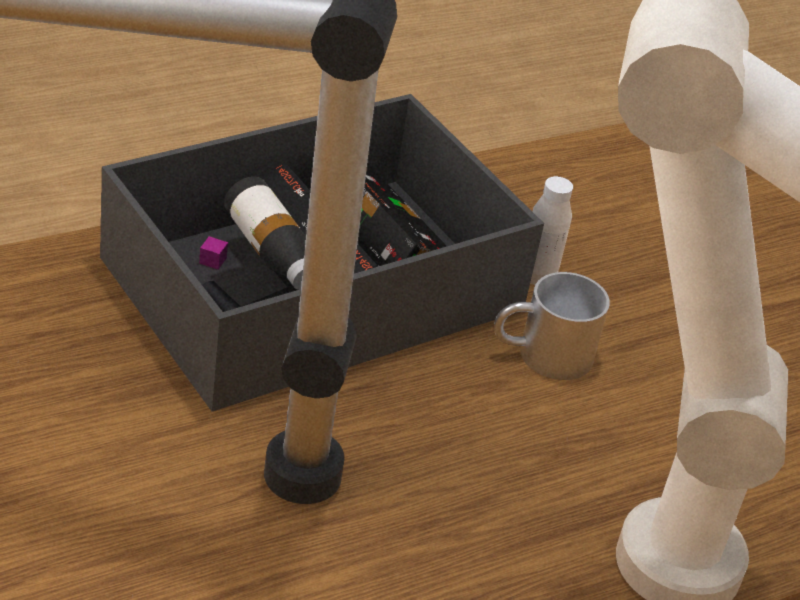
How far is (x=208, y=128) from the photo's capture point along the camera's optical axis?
3232 millimetres

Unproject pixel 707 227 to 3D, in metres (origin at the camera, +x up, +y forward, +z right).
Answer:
(0.055, 1.250, 0.234)

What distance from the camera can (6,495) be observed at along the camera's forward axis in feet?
4.868

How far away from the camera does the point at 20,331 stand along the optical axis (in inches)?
65.06

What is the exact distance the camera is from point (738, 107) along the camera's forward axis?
45.85 inches

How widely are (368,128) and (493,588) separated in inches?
17.78

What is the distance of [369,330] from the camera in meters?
1.658

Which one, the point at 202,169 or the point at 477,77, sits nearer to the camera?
the point at 202,169

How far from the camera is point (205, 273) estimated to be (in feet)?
5.761

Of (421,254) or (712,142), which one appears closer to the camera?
(712,142)

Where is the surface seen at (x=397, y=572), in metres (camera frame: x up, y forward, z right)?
(-0.245, 1.475, -0.002)

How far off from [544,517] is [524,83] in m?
2.080

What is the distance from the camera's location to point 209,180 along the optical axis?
69.51 inches

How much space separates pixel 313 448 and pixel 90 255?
40.9 centimetres

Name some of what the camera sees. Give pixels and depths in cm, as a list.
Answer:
- mug (557, 335): 166.9 cm

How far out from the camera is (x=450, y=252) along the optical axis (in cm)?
165.2

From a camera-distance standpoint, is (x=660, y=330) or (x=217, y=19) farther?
(x=660, y=330)

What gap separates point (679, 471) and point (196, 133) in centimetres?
195.4
